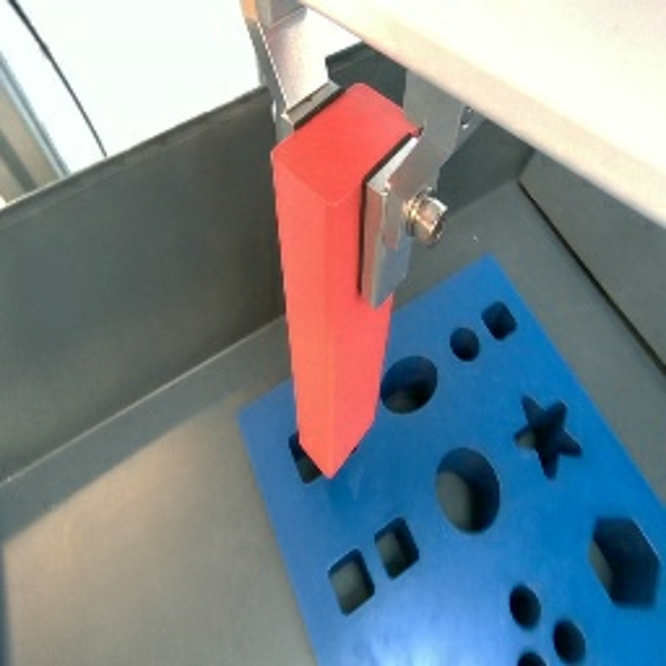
viewer distance to point (x=443, y=524): 26.0 cm
measured depth of point (x=76, y=459): 33.2 cm
measured depth of point (x=292, y=448): 29.7 cm
spatial distance point (x=238, y=610) to point (x=443, y=524): 15.3 cm
camera depth of point (x=581, y=487): 26.6 cm
point (x=89, y=225) camera distance: 26.4 cm
